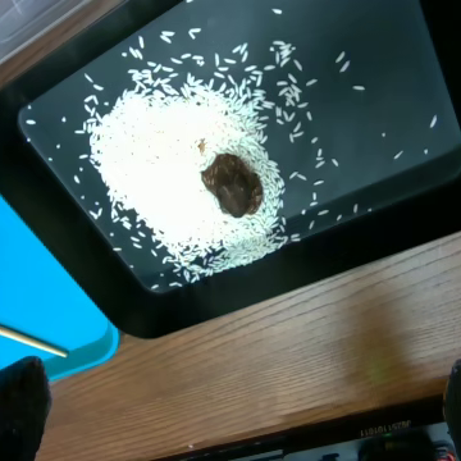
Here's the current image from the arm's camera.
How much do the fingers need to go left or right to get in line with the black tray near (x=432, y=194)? Right by 117 mm.
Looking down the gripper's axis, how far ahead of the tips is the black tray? Approx. 176 mm.
